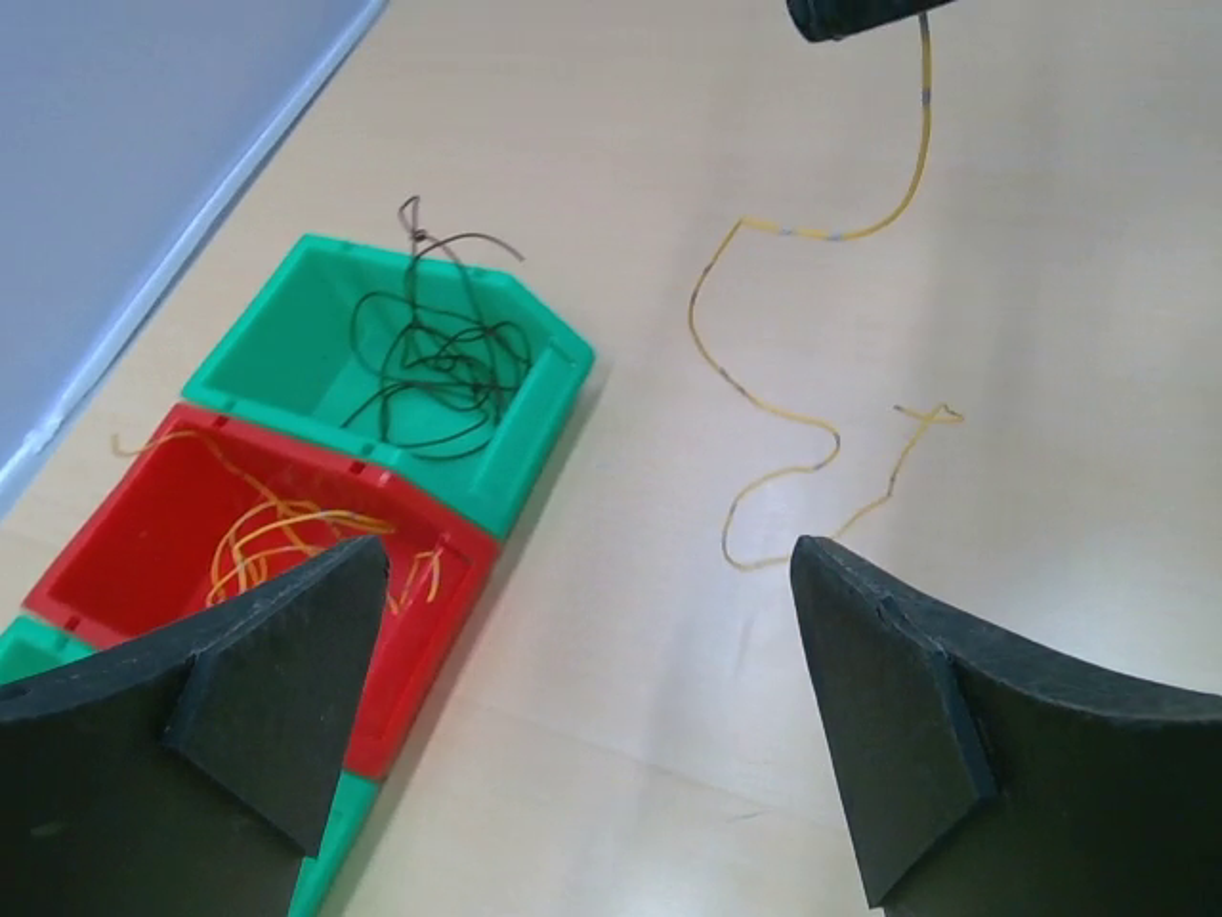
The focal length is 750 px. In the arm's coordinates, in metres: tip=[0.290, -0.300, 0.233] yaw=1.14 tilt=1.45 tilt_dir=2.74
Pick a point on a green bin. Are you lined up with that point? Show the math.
Green bin: pixel (545, 373)
Going straight down, the gripper lands at: (705, 760)
Offset right in the image ~ -0.067 m
Offset up in the image ~ 0.186 m
Image right, in the arm's axes = (cos(yaw), sin(yaw)) = (cos(1.14), sin(1.14)) = (0.418, 0.909)
Image up, in the arm's axes = (-sin(yaw), cos(yaw)) = (-0.909, 0.418)
Move = offset right * image right + offset up * image up = -0.067 * (0.418, 0.909) + 0.186 * (-0.909, 0.418) = (-0.197, 0.017) m
Goal = tip + move = (0.290, -0.300) + (-0.197, 0.017) = (0.093, -0.283) m
Length of the move = sqrt((-0.197)**2 + 0.017**2) = 0.198 m
Lined up (within 0.02 m)? 0.198 >= 0.02, so no
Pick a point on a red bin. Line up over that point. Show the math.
Red bin: pixel (134, 526)
Going straight down, the gripper lands at: (705, 760)
Offset right in the image ~ -0.272 m
Offset up in the image ~ 0.107 m
Image right, in the arm's axes = (cos(yaw), sin(yaw)) = (cos(1.14), sin(1.14)) = (0.418, 0.909)
Image up, in the arm's axes = (-sin(yaw), cos(yaw)) = (-0.909, 0.418)
Move = offset right * image right + offset up * image up = -0.272 * (0.418, 0.909) + 0.107 * (-0.909, 0.418) = (-0.211, -0.203) m
Goal = tip + move = (0.290, -0.300) + (-0.211, -0.203) = (0.079, -0.503) m
Length of the move = sqrt((-0.211)**2 + (-0.203)**2) = 0.293 m
Already lined up (within 0.02 m)? 0.293 >= 0.02, so no
